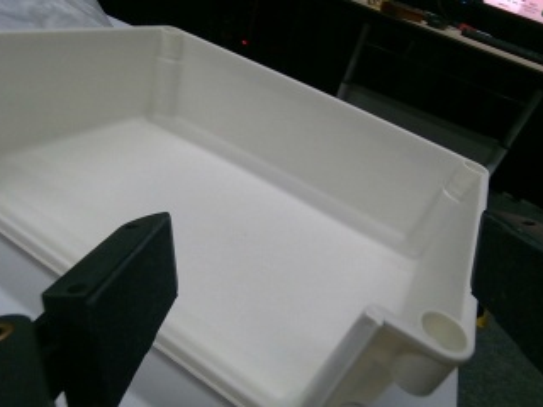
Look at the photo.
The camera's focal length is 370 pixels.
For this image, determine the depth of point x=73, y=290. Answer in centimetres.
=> 6.4 cm
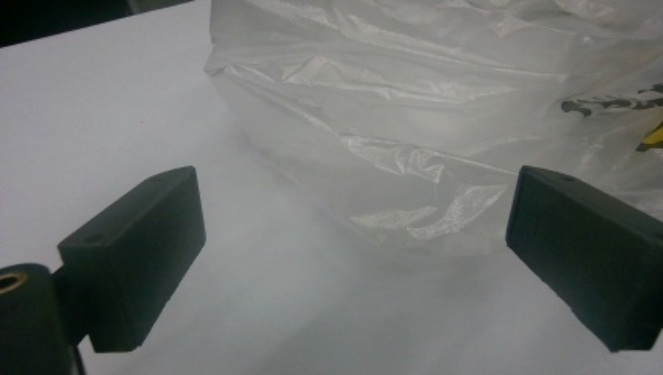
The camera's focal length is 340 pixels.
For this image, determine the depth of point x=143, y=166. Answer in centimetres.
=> 19.8 cm
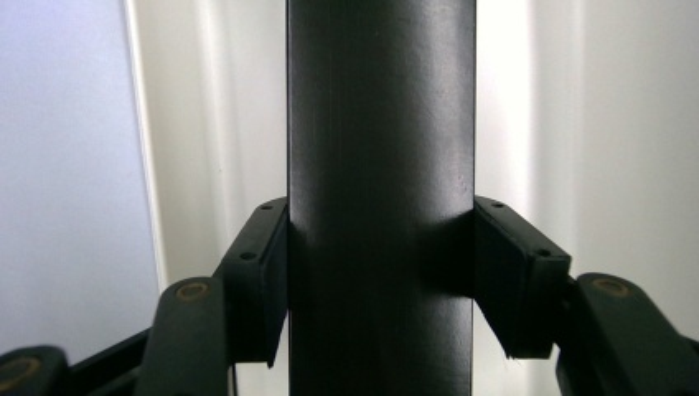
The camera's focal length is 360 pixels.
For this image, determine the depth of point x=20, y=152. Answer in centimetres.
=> 15.1 cm
